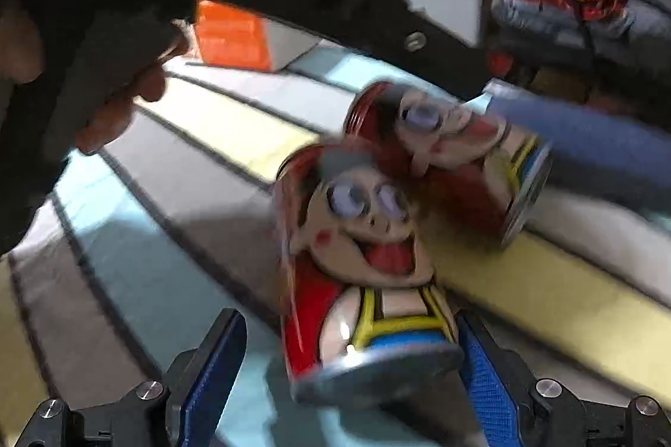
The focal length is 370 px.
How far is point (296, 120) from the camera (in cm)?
23.5
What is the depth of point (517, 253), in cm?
15.6
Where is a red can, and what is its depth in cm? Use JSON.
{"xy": [367, 317], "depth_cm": 9.2}
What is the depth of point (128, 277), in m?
0.16
